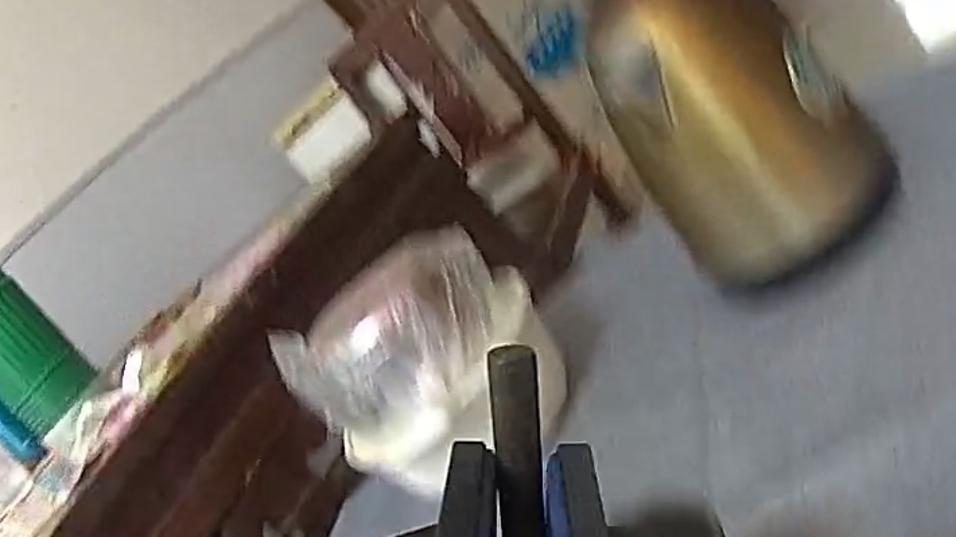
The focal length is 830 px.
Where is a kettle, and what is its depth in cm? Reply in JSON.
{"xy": [747, 127], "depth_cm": 46.5}
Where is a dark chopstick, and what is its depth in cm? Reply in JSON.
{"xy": [510, 417], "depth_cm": 12.7}
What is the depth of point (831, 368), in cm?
39.7
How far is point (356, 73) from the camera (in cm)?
176.9
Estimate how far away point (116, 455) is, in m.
0.620
